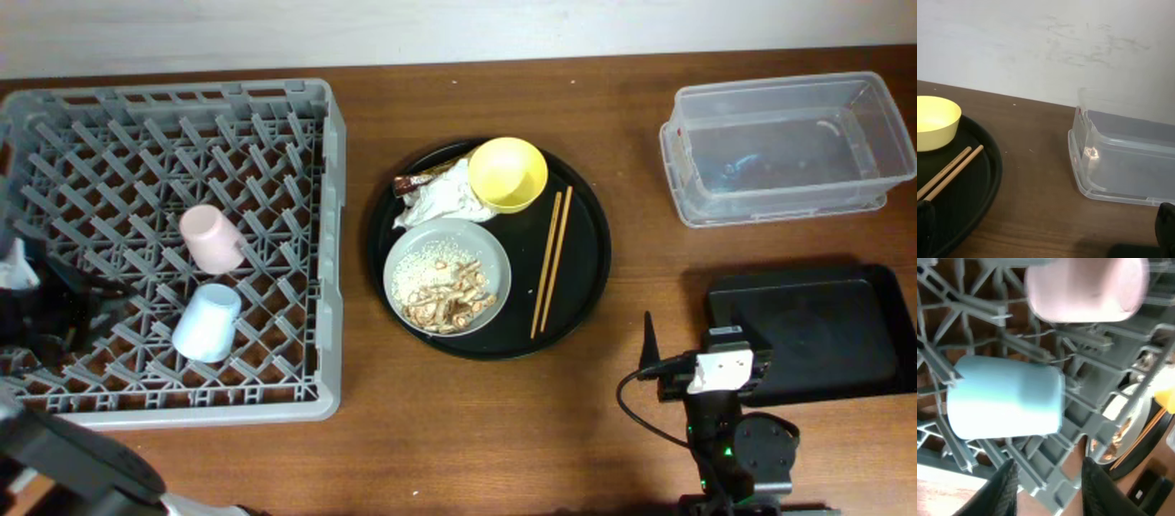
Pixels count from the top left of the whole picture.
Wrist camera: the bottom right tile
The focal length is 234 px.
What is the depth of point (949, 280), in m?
0.20
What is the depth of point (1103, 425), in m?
0.31
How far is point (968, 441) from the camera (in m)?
0.26
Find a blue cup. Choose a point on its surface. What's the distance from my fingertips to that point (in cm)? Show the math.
Where the fingertips would meet: pixel (1048, 469), depth ≈ 9.5 cm
Blue cup: pixel (1004, 398), depth ≈ 17.6 cm
Forward = object depth - fingertip depth = 17.6 - 9.5 = 8.1 cm
Right of the fingertips ≈ -3.5 cm
Down from the fingertips ≈ -2.6 cm
Total distance = √(forward² + right² + down²) = √(8.1² + (-3.5)² + (-2.6)²) = 9.2 cm
